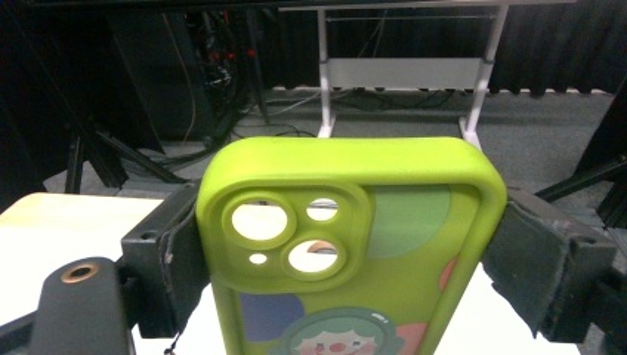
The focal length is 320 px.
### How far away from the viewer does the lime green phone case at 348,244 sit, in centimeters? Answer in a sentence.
From where the picture was taken, the lime green phone case at 348,244 is about 8 cm away.

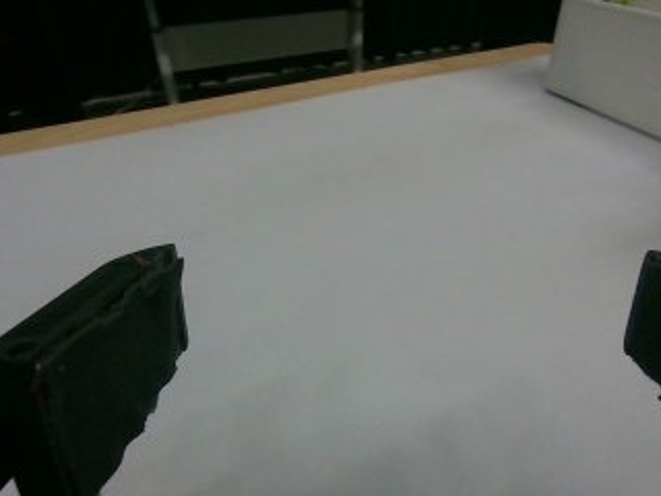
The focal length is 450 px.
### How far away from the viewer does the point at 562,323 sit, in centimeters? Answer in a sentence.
From where the picture was taken, the point at 562,323 is about 22 cm away.

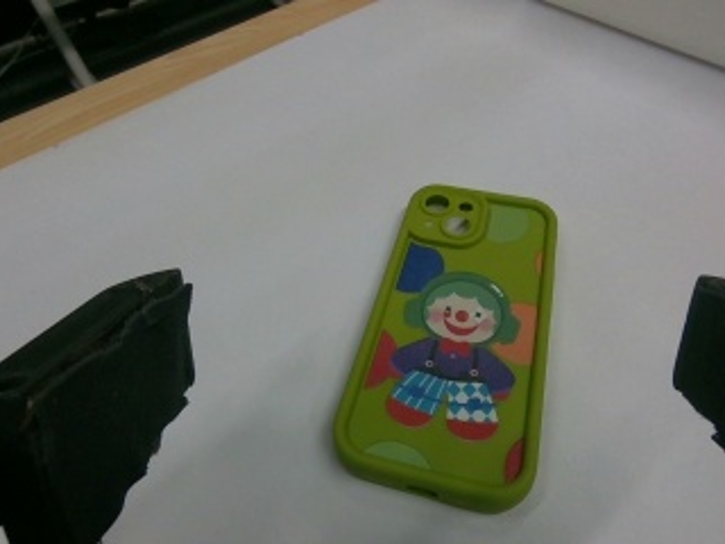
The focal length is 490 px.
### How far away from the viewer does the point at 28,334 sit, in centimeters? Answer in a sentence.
From where the picture was taken, the point at 28,334 is about 24 cm away.

